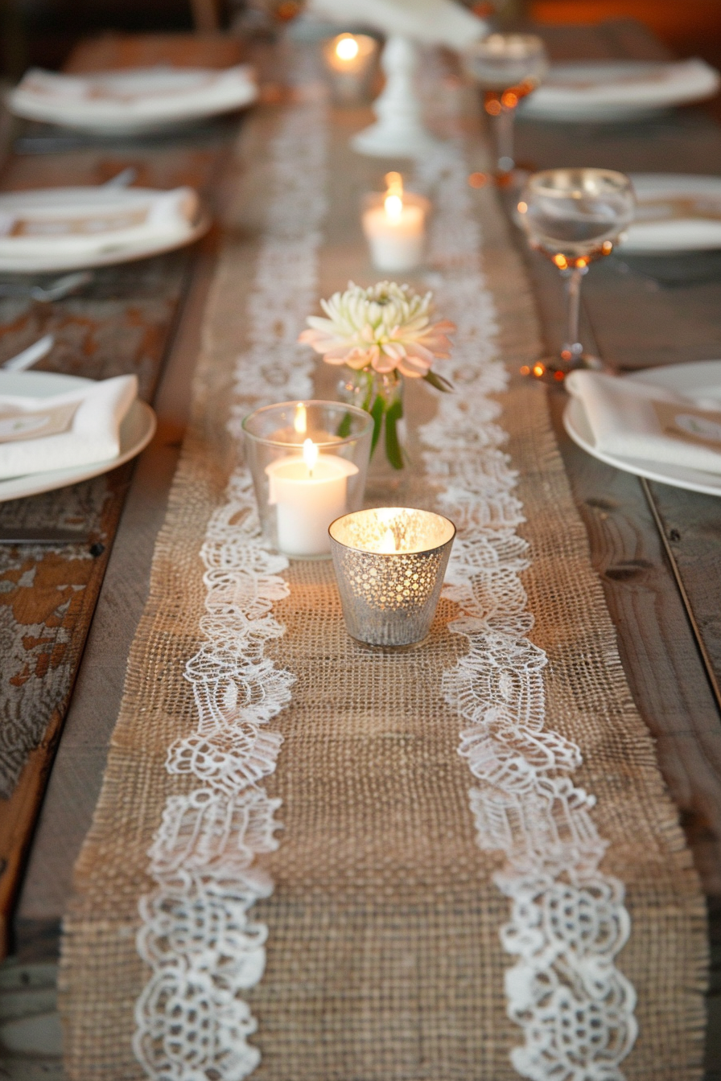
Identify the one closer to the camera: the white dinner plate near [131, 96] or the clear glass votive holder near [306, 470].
Closer: the clear glass votive holder
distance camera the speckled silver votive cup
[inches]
Roughly 35.8 inches.
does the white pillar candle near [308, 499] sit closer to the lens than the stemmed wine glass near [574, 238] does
Yes.
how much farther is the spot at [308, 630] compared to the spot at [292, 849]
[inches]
That's about 5.4 inches.
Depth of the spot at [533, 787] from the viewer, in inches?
It's about 33.5 inches away.
